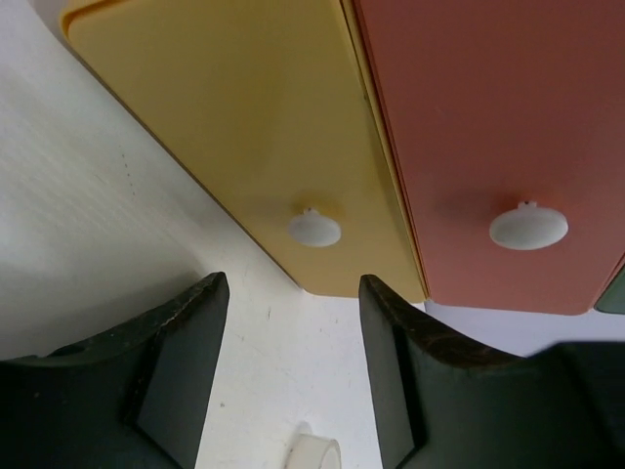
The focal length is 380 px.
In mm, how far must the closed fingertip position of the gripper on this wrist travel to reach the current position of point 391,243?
43

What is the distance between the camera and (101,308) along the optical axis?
0.109 m

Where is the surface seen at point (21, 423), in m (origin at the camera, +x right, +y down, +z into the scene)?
(-0.036, 0.023, 0.048)

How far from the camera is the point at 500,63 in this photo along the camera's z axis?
7.9 cm

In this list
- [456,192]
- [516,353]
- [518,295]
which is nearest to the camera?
[456,192]

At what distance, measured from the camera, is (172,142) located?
0.413 ft

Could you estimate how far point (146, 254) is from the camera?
0.409 feet

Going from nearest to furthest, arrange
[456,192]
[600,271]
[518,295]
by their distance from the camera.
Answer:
1. [456,192]
2. [600,271]
3. [518,295]

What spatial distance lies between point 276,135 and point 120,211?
0.053 m

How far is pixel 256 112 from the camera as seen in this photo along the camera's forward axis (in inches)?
4.26

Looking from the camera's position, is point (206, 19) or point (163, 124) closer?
point (206, 19)

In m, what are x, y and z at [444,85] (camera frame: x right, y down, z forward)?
(0.032, -0.035, 0.087)

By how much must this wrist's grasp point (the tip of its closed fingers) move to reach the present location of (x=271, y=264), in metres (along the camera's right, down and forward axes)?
(-0.012, -0.003, 0.054)

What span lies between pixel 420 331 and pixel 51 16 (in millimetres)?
120

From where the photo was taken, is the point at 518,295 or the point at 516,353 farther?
the point at 516,353

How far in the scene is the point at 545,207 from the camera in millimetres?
112

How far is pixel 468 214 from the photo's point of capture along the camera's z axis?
127 millimetres

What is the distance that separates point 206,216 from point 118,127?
4.9 cm

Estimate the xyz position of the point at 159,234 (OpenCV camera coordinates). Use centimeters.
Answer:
(-4.9, -0.1, 13.0)

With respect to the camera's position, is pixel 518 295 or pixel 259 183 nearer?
pixel 259 183

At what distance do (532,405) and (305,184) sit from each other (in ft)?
0.333

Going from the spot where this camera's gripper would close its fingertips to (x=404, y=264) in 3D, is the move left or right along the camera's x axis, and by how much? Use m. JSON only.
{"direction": "right", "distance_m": 0.049}

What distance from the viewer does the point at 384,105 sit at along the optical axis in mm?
96

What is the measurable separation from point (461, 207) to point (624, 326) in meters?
1.004

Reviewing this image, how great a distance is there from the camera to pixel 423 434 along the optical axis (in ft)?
0.231

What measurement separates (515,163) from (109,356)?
10.6 cm

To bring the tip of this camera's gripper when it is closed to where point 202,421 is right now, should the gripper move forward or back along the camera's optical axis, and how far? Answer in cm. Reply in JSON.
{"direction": "back", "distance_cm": 3.3}
